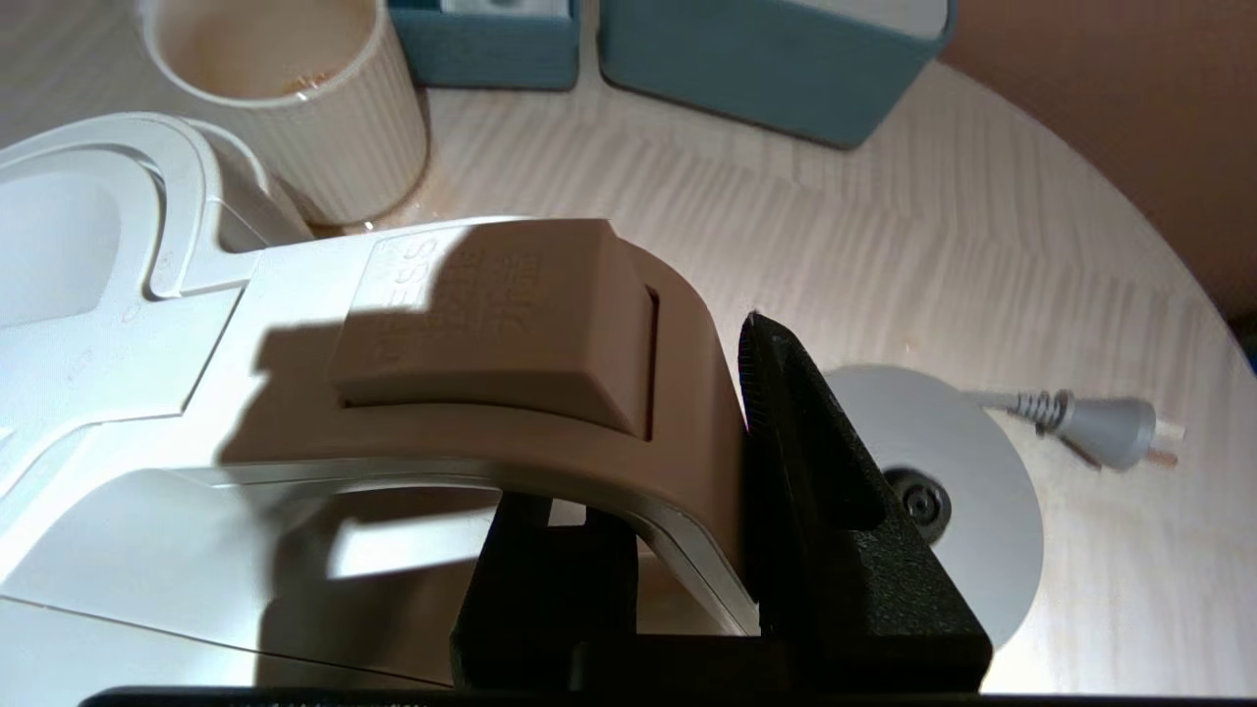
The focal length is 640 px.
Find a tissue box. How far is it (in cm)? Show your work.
Location: (774, 62)
Edge pixels: (603, 73), (917, 73)
Apparent span = 917 - 603 = 314 px
Actual span ≈ 16.4 cm
Depth = focal length * actual span / apparent span = 640 * 16.4 / 314 = 33.4 cm
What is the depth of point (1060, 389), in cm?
33.4
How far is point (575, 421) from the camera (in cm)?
7.2
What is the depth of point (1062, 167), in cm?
38.5
